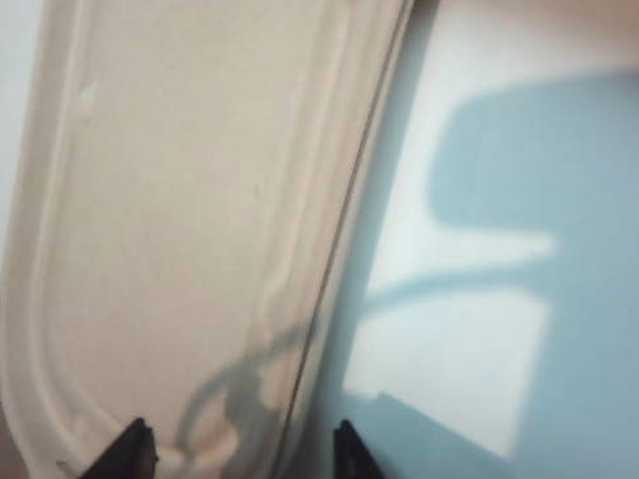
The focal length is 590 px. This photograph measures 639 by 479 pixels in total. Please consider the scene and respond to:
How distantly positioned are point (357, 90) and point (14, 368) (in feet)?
0.459

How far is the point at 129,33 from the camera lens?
0.542ft

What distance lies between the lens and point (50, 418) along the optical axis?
0.175 meters

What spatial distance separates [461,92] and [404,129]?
0.043 ft

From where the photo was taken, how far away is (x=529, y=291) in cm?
10.3

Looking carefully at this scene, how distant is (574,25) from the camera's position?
100mm

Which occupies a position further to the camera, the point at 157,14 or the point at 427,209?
the point at 157,14

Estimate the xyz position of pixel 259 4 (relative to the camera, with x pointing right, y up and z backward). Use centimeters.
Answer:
(-1.4, 5.5, -13.6)

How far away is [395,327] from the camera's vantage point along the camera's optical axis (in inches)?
4.63

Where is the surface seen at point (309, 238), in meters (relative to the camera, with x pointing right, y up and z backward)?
(-0.002, 0.000, -0.123)

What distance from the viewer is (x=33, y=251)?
0.188 metres

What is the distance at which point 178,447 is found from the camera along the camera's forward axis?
0.145 m

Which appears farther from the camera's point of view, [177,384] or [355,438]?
[177,384]

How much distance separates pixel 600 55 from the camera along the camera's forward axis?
0.098 m

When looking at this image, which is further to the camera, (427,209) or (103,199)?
(103,199)

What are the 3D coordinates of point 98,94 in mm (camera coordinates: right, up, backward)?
(-66, 43, -173)

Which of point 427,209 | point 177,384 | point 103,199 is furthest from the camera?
point 103,199

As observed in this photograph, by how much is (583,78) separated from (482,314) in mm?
44

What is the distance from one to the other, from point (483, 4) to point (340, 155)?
0.039m

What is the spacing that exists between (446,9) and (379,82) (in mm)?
19

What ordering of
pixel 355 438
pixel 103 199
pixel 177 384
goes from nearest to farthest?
pixel 355 438 < pixel 177 384 < pixel 103 199

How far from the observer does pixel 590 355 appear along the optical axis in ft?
0.317

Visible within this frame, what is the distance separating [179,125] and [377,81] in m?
0.061
